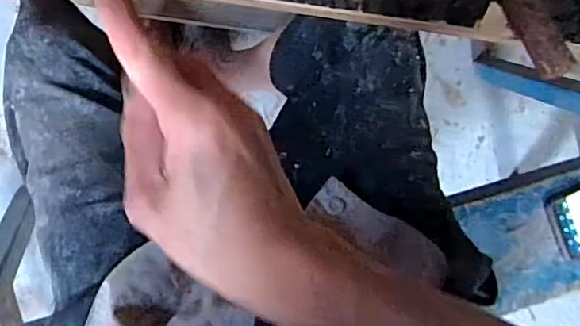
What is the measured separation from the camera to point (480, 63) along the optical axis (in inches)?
44.03

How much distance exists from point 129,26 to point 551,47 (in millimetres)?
281

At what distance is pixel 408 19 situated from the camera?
1.246 ft

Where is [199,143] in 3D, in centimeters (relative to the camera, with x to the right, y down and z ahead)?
(-4.1, -0.9, 24.6)

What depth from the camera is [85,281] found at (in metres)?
0.483

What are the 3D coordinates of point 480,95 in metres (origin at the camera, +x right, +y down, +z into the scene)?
(0.370, -0.137, 1.140)

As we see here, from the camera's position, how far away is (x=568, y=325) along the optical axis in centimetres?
127.4

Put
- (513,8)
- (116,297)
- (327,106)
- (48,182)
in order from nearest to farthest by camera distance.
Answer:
1. (513,8)
2. (116,297)
3. (48,182)
4. (327,106)

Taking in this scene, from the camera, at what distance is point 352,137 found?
579mm

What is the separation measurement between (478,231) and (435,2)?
36.0cm

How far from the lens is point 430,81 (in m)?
1.153

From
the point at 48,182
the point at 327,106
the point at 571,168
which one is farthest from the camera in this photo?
the point at 571,168

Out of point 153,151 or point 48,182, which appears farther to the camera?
point 48,182

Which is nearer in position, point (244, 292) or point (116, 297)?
point (244, 292)

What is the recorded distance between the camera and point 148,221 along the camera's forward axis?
26.3 cm

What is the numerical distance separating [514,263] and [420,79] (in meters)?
0.242

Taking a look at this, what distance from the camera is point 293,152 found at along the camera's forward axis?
0.587m

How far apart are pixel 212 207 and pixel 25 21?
0.417 metres

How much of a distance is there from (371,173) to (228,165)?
13.24 inches

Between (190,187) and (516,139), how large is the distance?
105.5 centimetres

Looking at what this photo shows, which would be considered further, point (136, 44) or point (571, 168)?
point (571, 168)

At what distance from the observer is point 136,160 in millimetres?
263

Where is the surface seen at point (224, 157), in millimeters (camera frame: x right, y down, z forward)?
(-30, -3, 249)
